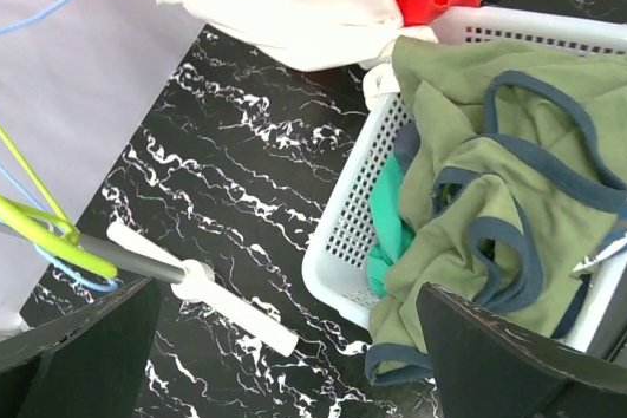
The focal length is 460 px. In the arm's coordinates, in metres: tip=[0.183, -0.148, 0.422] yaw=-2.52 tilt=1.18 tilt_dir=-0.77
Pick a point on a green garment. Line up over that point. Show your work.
Green garment: pixel (540, 135)
Going straight down, the gripper lands at: (437, 343)
Gap right in the image ≈ 0.112 m
Gap up in the image ≈ 0.157 m
Image right, in the arm's axes = (cos(yaw), sin(yaw)) = (cos(-2.52), sin(-2.52)) = (-0.813, -0.582)
Image up, in the arm's axes = (-sin(yaw), cos(yaw)) = (0.582, -0.813)
Move = gap right × image right + gap up × image up = 0.112 × (-0.813, -0.582) + 0.157 × (0.582, -0.813) = (0.000, -0.193) m
Target = tip + move = (0.183, -0.148) + (0.000, -0.193) = (0.183, -0.341) m
Distance to move = √(0.000² + (-0.193)²) = 0.193 m
Lined up before moving (within 0.02 m)? 0.193 ≥ 0.02, so no
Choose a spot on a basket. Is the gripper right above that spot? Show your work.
Basket: pixel (343, 241)
Going straight down, the gripper lands at: (437, 343)
Gap right in the image ≈ -0.087 m
Gap up in the image ≈ 0.110 m
Image right, in the arm's axes = (cos(yaw), sin(yaw)) = (cos(-2.52), sin(-2.52)) = (-0.813, -0.582)
Image up, in the arm's axes = (-sin(yaw), cos(yaw)) = (0.582, -0.813)
Move = gap right × image right + gap up × image up = -0.087 × (-0.813, -0.582) + 0.110 × (0.582, -0.813) = (0.135, -0.039) m
Target = tip + move = (0.183, -0.148) + (0.135, -0.039) = (0.318, -0.187) m
Distance to move = √(0.135² + (-0.039)²) = 0.141 m
Lined up (within 0.02 m)? 0.141 ≥ 0.02, so no
